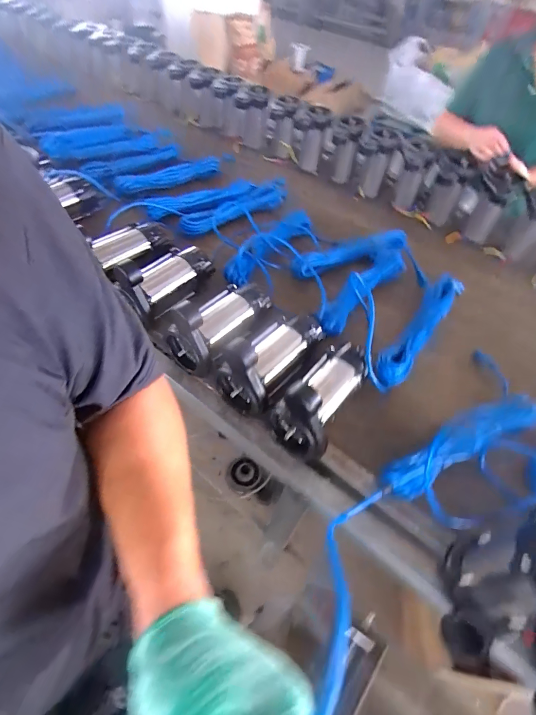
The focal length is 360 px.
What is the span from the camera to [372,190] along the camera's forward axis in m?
1.287

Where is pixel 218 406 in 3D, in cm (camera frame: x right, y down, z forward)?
(-9.5, 9.3, 69.4)

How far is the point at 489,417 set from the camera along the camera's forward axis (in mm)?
659

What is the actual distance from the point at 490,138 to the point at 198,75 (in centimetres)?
97.4

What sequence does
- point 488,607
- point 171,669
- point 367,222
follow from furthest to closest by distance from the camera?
point 367,222 → point 488,607 → point 171,669

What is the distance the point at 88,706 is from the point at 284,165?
1442mm

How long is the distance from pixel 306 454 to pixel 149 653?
459mm

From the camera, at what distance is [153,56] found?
131.1 cm

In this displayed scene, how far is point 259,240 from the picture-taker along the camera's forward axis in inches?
37.38

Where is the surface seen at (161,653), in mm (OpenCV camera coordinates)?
(-61, 168, 206)

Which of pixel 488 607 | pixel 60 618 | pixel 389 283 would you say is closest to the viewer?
pixel 60 618

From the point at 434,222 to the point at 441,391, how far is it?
0.576 metres

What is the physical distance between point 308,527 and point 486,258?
1037mm

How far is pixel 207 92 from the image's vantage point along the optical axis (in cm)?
132.2

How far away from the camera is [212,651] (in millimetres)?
204

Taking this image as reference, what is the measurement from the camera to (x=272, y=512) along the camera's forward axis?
4.167 ft

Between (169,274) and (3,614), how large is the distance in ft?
2.367

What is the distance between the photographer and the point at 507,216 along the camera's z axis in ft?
3.358

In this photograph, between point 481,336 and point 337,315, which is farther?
point 481,336

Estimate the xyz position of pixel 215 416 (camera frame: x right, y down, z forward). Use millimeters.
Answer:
(-100, 113, 698)

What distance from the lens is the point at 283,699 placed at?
18.9 cm

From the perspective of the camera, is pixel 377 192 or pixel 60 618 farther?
pixel 377 192

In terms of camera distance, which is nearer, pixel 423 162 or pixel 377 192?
pixel 423 162
